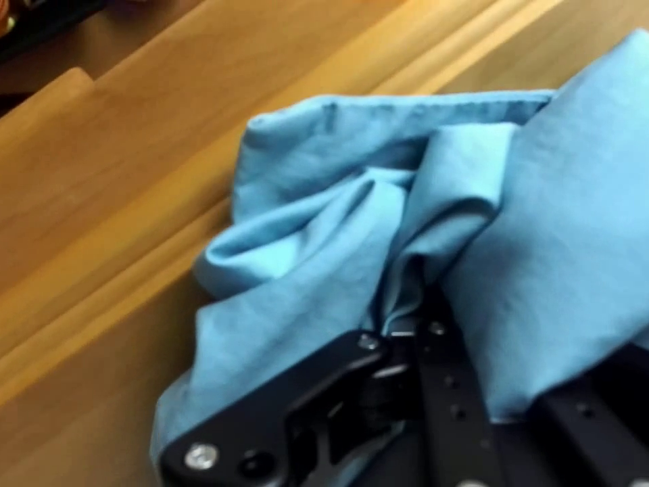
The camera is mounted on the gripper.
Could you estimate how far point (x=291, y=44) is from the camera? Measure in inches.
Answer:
6.1 in
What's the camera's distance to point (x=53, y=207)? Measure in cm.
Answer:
15.9 cm
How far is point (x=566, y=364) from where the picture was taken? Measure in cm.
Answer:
9.6 cm
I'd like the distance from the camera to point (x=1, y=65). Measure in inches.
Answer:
18.0 in
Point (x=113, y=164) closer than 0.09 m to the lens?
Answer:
no
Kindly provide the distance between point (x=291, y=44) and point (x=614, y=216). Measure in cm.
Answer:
10.5 cm
